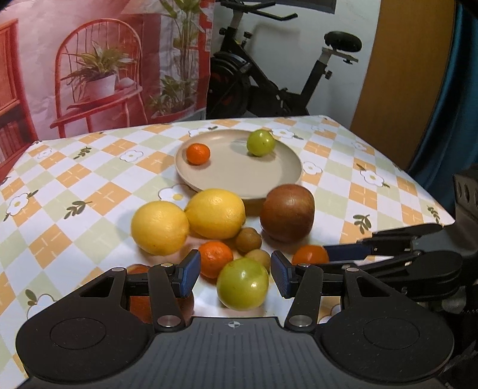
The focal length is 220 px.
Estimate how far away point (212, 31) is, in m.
1.024
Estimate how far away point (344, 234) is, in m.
0.273
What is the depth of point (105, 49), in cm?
59.8
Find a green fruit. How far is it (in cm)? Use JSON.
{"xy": [243, 281], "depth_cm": 17.3}
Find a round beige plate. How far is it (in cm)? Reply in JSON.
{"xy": [231, 169], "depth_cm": 35.2}
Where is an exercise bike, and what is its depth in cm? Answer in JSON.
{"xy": [231, 93], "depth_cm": 130.5}
